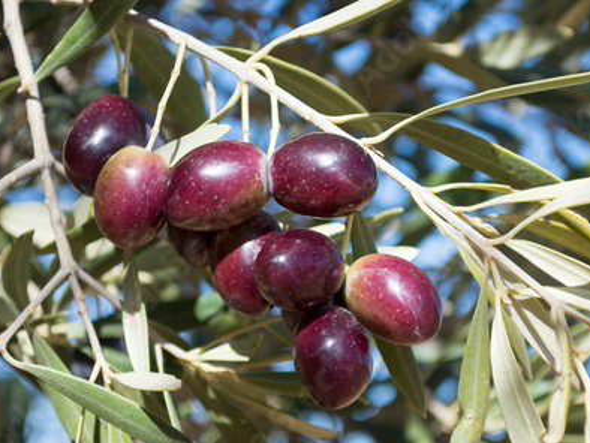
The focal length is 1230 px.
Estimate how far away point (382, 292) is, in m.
0.252
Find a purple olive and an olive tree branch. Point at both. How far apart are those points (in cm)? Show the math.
Purple olive: at (217, 186), depth ≈ 25.3 cm
Olive tree branch: at (333, 127), depth ≈ 26.2 cm
Gap across the image ≈ 2.8 cm
Depth gap = 26.2 − 25.3 = 0.9 cm
Straight-line distance = √(gap across the image² + depth gap²) = √(2.8² + 0.9²) = 2.9 cm
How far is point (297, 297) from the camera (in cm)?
25.2
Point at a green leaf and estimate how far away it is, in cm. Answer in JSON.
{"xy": [123, 415], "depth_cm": 26.1}
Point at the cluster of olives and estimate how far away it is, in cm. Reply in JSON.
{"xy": [258, 240], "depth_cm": 26.5}
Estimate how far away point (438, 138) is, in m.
0.281
